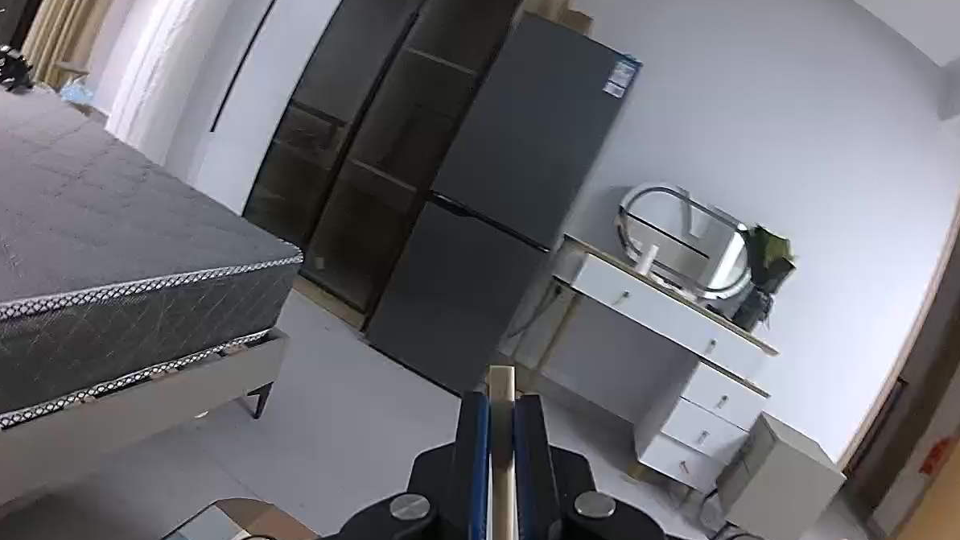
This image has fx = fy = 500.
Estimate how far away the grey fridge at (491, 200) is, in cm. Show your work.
Actual span ≈ 48.4 cm
Edges: (437, 175), (560, 233)
Span in pixels = √((560 − 437)² + (233 − 175)²) = 136 px
Distance from the camera = focal length × actual span / span in pixels = 500 × 48.4 / 136 = 177.9 cm
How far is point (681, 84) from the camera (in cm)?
200.5
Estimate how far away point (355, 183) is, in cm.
192.8
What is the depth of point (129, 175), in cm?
91.8
